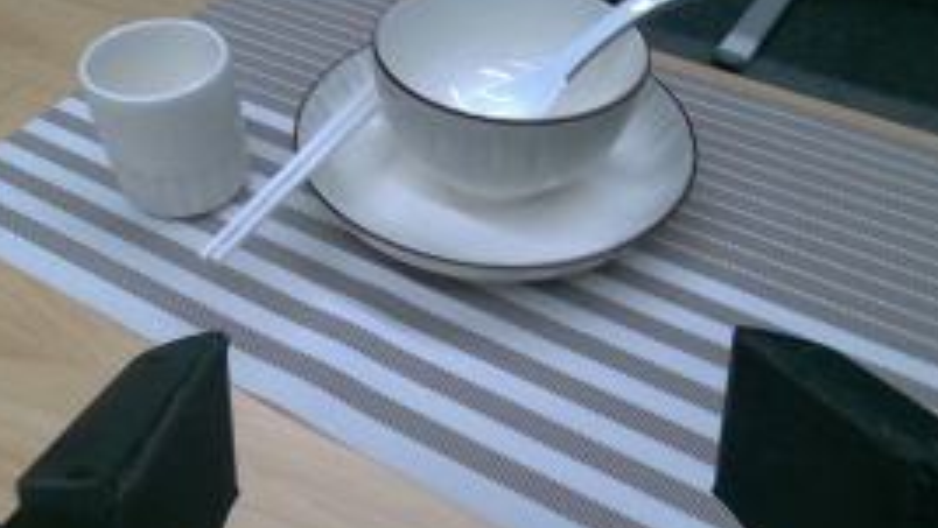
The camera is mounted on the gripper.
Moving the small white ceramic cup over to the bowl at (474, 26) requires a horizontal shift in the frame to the right.
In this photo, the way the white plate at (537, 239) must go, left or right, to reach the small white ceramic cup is left.
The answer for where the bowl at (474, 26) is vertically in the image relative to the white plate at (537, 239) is up.
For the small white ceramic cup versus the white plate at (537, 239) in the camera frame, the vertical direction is up.
